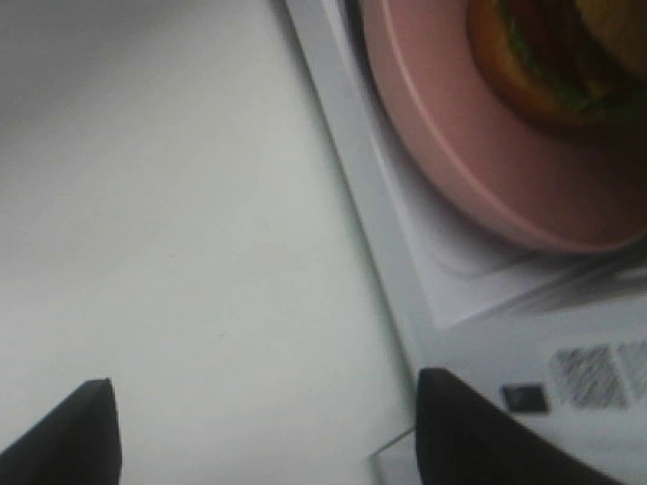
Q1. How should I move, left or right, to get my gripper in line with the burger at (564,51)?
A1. right

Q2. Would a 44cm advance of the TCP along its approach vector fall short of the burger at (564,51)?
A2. no

